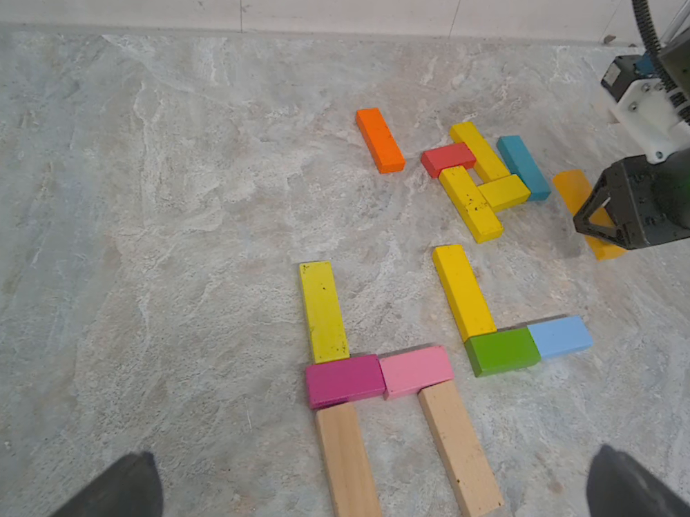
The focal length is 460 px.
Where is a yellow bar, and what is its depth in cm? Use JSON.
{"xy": [315, 273], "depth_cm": 40.4}
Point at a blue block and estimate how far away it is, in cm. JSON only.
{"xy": [517, 158], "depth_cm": 55.3}
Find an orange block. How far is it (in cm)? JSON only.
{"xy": [384, 149], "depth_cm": 51.6}
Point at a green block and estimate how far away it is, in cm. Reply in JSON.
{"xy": [499, 350], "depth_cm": 39.4}
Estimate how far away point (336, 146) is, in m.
0.516
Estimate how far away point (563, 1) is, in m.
0.735
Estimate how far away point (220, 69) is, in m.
0.557
